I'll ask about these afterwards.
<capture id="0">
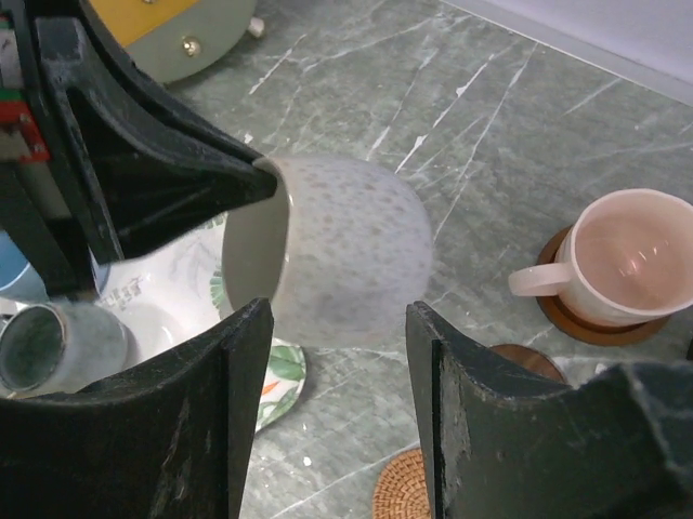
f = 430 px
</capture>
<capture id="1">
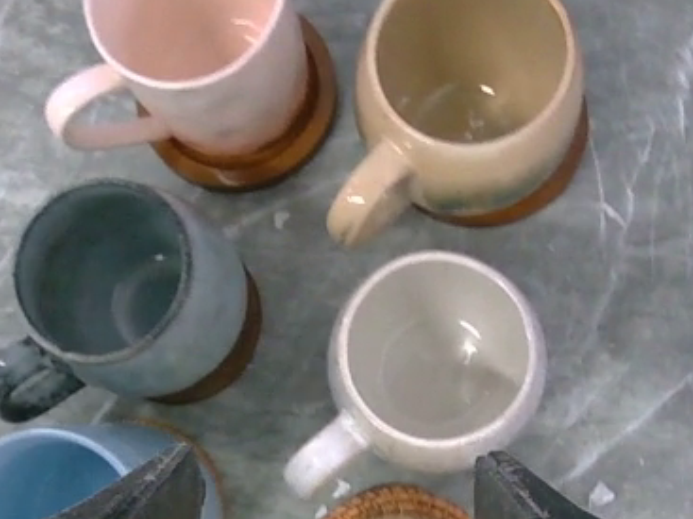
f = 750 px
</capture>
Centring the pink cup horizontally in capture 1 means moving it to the right.
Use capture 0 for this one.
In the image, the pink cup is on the right.
